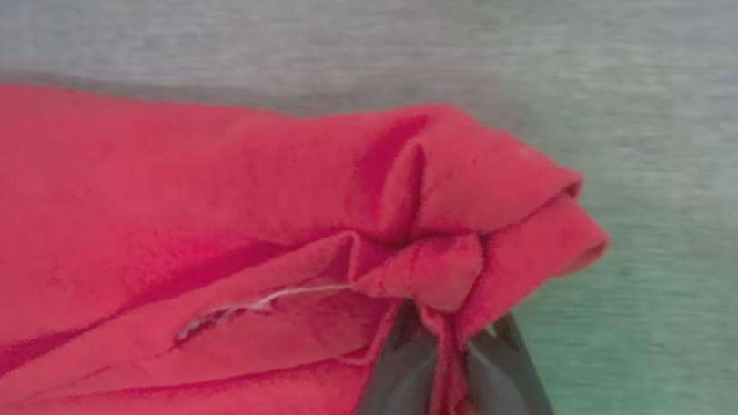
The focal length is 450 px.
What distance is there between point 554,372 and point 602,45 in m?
0.09

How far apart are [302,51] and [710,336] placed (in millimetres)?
129

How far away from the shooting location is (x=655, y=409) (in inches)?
4.16

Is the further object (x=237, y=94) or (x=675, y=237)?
(x=237, y=94)

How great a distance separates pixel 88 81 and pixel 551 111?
131 mm

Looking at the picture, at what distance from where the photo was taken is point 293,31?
0.12 metres

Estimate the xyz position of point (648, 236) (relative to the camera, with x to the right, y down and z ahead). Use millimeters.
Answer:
(70, 7, 103)

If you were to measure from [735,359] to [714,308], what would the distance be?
0.01 meters

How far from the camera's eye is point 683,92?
3.90 inches

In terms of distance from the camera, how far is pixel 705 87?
98mm

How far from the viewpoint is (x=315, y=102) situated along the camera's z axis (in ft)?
0.40

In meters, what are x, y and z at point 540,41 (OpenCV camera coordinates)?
(0.043, -0.042, 0.107)

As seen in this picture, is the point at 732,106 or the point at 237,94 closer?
the point at 732,106

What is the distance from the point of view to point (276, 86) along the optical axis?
0.412 ft

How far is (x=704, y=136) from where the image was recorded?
98 mm

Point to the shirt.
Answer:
(134, 285)

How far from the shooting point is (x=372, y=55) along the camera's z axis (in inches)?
4.66
